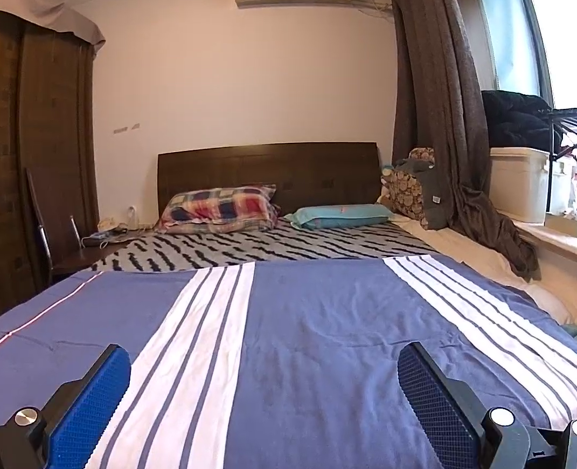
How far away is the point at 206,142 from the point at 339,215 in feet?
3.431

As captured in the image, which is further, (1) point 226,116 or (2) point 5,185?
(1) point 226,116

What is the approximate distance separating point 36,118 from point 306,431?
2.100 metres

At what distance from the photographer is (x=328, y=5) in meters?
1.962

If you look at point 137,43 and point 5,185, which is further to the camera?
point 137,43

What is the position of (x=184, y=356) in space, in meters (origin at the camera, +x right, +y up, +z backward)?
(-0.190, -0.224, -0.563)

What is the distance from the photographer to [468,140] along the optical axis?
136.4 cm

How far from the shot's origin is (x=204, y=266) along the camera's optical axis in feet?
3.947

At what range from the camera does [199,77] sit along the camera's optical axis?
206.4 centimetres

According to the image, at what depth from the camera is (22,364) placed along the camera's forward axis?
1.535ft

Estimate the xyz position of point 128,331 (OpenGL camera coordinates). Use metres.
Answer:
(-0.355, -0.213, -0.656)

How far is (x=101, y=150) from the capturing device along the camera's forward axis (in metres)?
2.137

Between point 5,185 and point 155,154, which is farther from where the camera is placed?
point 155,154

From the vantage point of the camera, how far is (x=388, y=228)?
1.672 meters

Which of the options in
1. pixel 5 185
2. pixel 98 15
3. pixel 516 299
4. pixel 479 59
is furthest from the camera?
pixel 98 15

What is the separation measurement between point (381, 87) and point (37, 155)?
2.260m

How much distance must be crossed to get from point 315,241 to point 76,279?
1004 mm

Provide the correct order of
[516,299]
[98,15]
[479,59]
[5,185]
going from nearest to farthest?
1. [516,299]
2. [5,185]
3. [479,59]
4. [98,15]

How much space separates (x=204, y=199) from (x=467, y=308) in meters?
1.494

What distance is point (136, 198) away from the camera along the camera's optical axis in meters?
2.200

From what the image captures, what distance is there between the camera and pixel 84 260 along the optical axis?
1.597 metres

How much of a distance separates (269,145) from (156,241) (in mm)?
958

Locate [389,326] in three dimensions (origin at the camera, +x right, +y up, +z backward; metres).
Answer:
(0.215, -0.190, -0.655)
